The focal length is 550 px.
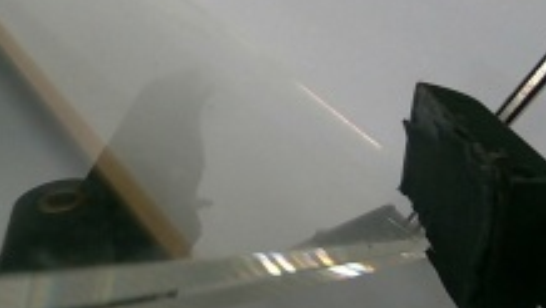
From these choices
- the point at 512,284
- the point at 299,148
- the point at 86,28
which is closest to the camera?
the point at 512,284

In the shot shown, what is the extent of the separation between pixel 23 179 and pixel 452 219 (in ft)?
0.477

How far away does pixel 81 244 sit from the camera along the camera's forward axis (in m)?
0.065

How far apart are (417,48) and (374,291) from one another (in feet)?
0.351

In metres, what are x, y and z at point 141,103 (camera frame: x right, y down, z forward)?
(-0.050, -0.019, 0.202)

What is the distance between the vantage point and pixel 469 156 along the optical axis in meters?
0.081

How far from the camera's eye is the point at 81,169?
0.184 m

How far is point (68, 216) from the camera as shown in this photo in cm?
6.9

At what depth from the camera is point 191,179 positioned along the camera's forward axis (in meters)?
0.182

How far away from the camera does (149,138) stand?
0.629ft

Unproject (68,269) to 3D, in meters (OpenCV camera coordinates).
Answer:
(-0.023, 0.013, 0.061)

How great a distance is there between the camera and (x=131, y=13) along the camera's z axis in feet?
0.761

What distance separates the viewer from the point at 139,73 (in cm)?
21.1

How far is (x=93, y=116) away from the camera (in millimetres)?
197

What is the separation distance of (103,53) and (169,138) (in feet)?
0.177

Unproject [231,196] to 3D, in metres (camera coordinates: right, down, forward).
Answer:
(-0.014, 0.014, 0.179)

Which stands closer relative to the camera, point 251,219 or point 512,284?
point 512,284

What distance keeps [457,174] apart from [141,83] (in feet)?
0.487

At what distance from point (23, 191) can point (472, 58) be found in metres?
0.175

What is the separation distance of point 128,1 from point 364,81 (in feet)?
0.364

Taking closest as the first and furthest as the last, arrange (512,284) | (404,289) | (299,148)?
(512,284), (404,289), (299,148)

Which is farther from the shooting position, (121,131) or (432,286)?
(121,131)

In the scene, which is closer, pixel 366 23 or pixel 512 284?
pixel 512 284
